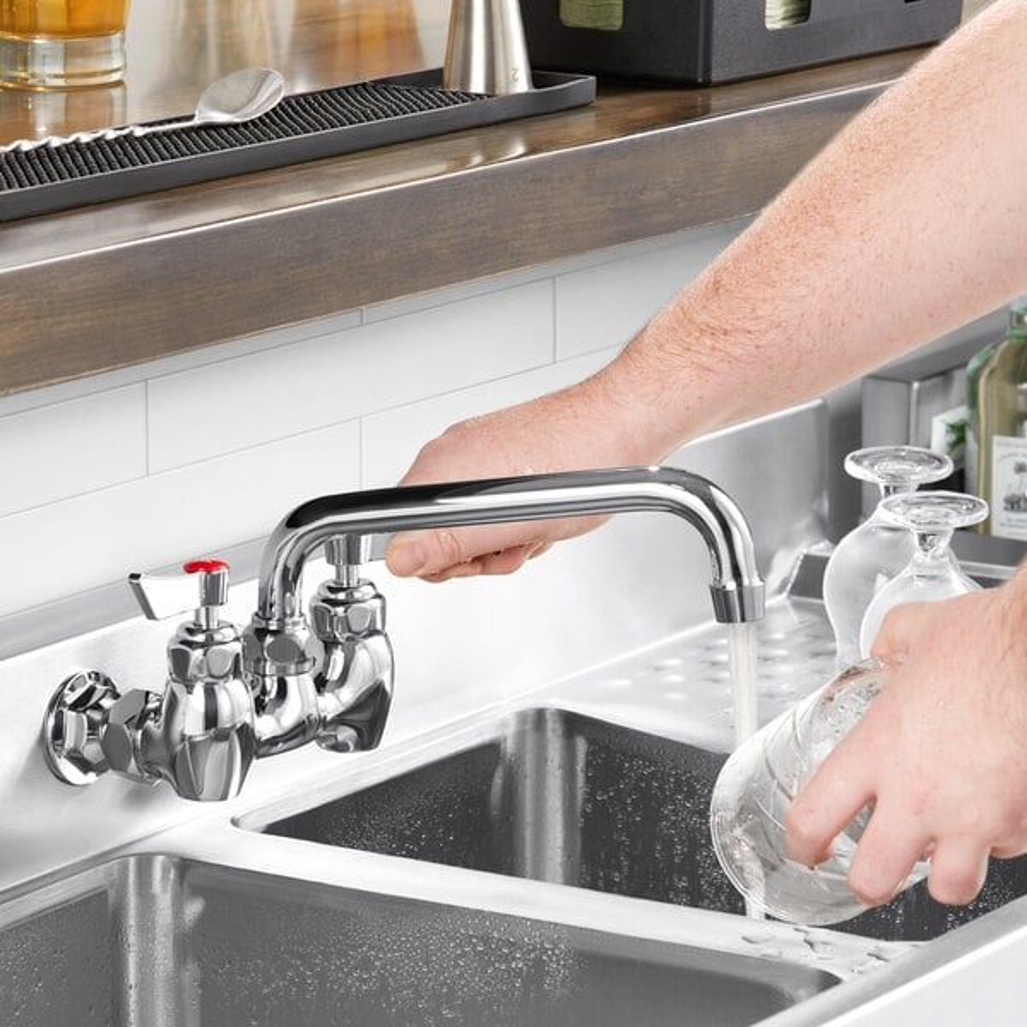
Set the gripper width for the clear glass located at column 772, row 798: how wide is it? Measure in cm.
8.8 cm
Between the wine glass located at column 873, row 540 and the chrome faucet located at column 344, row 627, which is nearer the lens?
The chrome faucet
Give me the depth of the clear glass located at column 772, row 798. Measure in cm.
143.9 cm
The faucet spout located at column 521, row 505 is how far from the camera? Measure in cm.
142.5 cm
